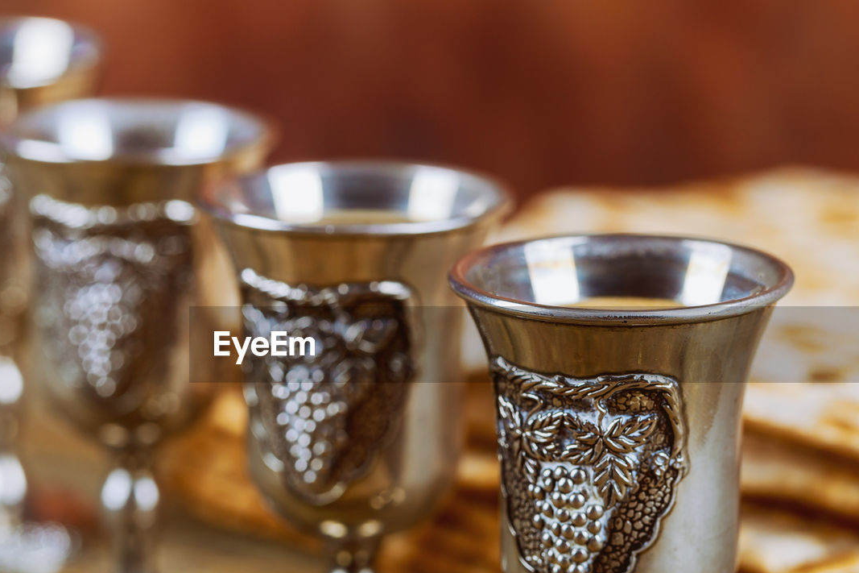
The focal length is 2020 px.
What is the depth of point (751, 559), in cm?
36.8
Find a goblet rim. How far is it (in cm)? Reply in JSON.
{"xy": [618, 316], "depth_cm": 30.1}
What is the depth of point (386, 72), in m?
0.637
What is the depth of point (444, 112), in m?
0.637
